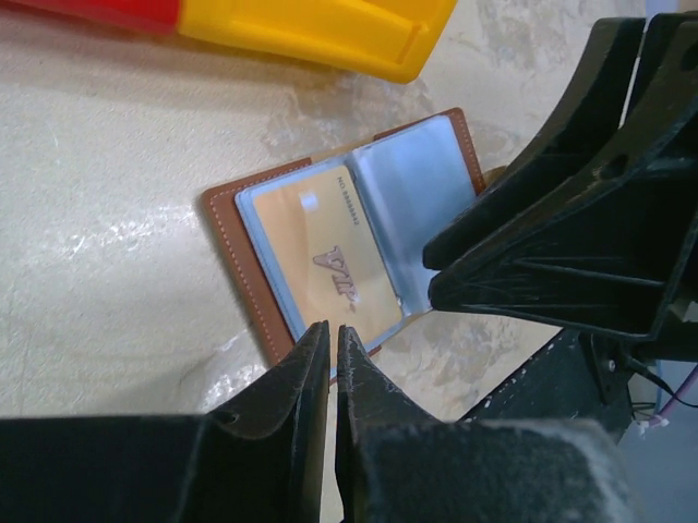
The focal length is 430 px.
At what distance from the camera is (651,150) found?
0.12 meters

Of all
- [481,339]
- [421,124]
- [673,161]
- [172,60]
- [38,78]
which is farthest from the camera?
[481,339]

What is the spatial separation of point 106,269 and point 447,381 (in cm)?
19.4

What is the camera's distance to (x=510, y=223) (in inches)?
6.14

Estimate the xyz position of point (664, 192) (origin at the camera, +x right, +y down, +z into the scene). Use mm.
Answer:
(100, -24, 136)

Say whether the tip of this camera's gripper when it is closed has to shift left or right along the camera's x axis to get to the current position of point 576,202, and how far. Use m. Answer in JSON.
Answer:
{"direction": "right", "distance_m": 0.080}

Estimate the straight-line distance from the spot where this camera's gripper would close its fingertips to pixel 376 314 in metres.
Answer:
0.07

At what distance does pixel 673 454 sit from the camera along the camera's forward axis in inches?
18.12

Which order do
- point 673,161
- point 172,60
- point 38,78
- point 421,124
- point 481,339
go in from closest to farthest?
point 673,161
point 38,78
point 172,60
point 421,124
point 481,339

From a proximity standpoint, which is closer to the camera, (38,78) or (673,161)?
(673,161)

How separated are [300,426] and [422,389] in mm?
188

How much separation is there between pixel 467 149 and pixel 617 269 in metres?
0.12

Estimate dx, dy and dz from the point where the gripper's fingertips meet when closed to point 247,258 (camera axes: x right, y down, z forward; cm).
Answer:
(-3.8, -2.7, 3.1)

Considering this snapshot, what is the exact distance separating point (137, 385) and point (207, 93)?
0.400ft

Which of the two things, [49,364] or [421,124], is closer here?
[49,364]

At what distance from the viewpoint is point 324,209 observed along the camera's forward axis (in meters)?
0.20

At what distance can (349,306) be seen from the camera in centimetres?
20.4

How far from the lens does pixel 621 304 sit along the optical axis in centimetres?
15.7

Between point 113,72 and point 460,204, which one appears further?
point 460,204

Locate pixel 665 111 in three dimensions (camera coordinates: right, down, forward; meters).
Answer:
(0.088, -0.044, 0.120)

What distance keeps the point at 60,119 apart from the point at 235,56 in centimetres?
7.8

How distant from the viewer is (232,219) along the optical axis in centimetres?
17.7

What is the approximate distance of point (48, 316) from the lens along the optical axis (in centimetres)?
14.1

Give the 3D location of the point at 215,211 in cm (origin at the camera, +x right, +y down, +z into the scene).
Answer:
(-5.7, -2.2, 17.3)

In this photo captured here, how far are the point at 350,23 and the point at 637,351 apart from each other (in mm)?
393

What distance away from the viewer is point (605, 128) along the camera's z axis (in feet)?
0.55

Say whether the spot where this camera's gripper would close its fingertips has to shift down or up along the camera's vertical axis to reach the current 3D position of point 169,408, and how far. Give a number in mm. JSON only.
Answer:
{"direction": "down", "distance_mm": 31}
